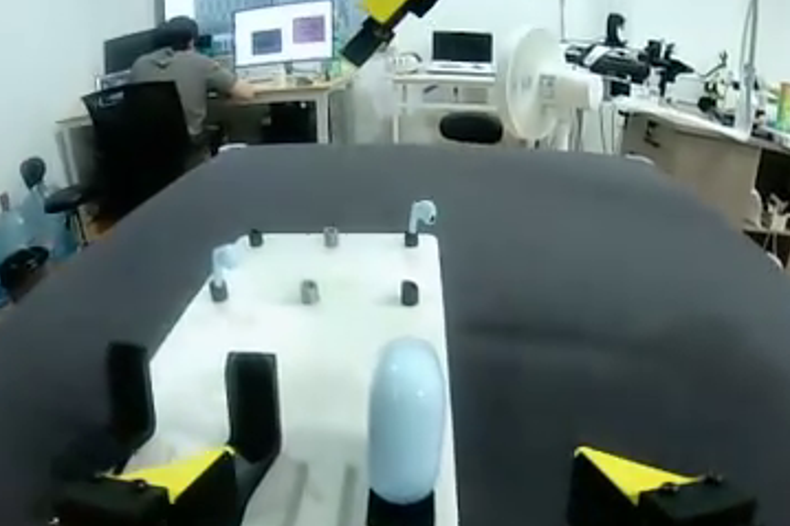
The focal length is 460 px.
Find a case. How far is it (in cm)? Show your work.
Position in the image: (410, 414)
Opposite edges: (367, 420), (444, 423)
Span in the image = √((444 − 367)² + (423 − 420)²) = 77 px
Real span ≈ 2.2 cm
Depth = focal length × real span / span in the image = 460 × 2.2 / 77 = 13.1 cm
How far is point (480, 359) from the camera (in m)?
0.235
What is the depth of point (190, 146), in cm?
163.3
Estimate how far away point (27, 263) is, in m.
1.431
